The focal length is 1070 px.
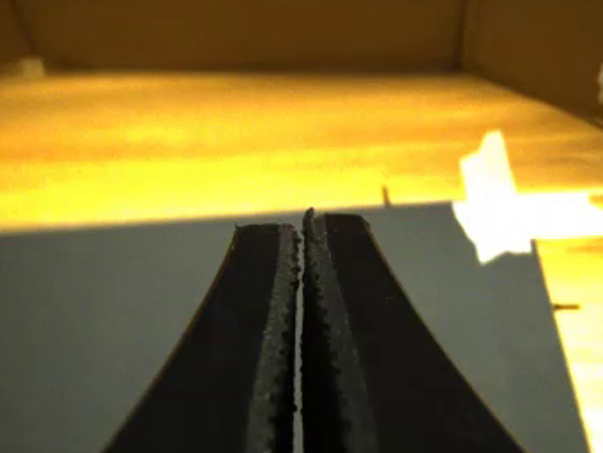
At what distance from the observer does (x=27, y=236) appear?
436 mm

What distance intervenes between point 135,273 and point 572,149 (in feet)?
0.64

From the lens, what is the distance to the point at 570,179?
457mm

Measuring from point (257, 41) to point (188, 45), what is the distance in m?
0.03

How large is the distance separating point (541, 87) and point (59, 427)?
9.79 inches

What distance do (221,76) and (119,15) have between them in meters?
0.05

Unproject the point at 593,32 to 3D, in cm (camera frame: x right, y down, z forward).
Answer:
(11.9, -7.9, 43.7)

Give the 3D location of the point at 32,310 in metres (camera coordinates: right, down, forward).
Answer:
(-0.105, 0.033, 0.424)

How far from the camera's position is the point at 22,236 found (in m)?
0.43

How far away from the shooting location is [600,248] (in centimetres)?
43.6

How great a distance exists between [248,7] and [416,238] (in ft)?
0.41

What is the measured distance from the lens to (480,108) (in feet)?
1.56

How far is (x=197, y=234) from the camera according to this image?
44.2 cm

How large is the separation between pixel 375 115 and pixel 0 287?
17.6 centimetres

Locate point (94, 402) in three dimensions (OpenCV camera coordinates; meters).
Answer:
(-0.077, 0.065, 0.409)

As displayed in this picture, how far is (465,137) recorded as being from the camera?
1.552ft

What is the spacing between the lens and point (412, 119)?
476mm

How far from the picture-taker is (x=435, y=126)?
18.69 inches
